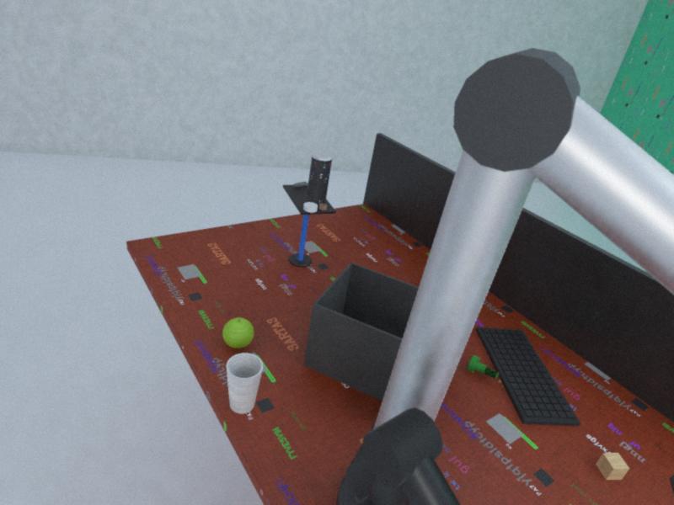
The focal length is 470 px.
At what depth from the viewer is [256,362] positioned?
90.4 cm

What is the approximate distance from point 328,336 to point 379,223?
2.638ft

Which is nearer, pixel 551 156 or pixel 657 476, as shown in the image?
pixel 551 156

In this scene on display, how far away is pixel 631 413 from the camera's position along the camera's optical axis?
107.1cm

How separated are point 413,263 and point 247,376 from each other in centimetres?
73.9

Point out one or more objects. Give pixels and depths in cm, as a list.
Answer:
- cube (612, 466): 89.4 cm
- can (318, 178): 122.1 cm
- bolt (480, 367): 109.0 cm
- keyboard (526, 379): 109.1 cm

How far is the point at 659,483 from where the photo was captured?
91.8 cm

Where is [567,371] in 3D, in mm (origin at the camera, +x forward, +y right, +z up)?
(1163, 566, -293)

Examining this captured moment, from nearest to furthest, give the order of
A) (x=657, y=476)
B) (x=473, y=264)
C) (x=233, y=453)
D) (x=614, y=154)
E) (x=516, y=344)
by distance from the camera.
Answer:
(x=614, y=154) → (x=473, y=264) → (x=657, y=476) → (x=516, y=344) → (x=233, y=453)

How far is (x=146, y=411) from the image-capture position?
182.4 cm

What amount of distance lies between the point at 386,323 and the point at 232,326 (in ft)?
1.204

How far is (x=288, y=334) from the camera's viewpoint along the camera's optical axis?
3.692ft

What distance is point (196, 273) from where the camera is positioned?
127.9cm

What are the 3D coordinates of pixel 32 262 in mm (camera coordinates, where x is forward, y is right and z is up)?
(2511, -1614, -51)

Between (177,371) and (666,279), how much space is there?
193.1cm

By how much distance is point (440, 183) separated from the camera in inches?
59.34

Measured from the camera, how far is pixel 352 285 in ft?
3.751

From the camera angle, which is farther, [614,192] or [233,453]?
[233,453]
